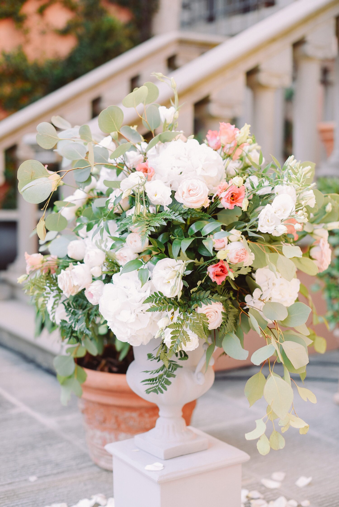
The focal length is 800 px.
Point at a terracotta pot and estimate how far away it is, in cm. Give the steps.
Position in the image: (116, 413)
Edge pixels: (84, 415), (194, 407)
Apparent size = sqrt((194 - 84)^2 + (415 - 407)^2) = 110 px
Actual size: about 33.4 cm
Distance from the camera = focal length * actual size / apparent size = 800 * 33.4 / 110 = 242.9 cm
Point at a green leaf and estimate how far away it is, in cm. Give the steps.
Position in the image: (278, 395)
Edge pixels: (272, 374), (285, 417)
Apparent size = sqrt((285 - 272)^2 + (417 - 374)^2) = 45 px
Actual size: about 9.9 cm
Distance from the camera = focal length * actual size / apparent size = 800 * 9.9 / 45 = 176.0 cm
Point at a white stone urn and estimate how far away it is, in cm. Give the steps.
Position in the image: (172, 400)
Edge pixels: (160, 339), (171, 457)
Apparent size = sqrt((171 - 160)^2 + (457 - 339)^2) = 119 px
Actual size: about 30.5 cm
Distance from the camera = focal length * actual size / apparent size = 800 * 30.5 / 119 = 205.0 cm
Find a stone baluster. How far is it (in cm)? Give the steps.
Position in the image: (270, 100)
Edge pixels: (266, 158), (274, 54)
Apparent size = sqrt((274 - 266)^2 + (158 - 54)^2) = 104 px
Actual size: about 43.6 cm
Distance from the camera = focal length * actual size / apparent size = 800 * 43.6 / 104 = 335.4 cm
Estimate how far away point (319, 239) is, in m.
2.15
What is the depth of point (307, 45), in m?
3.37
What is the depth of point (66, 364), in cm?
227.2
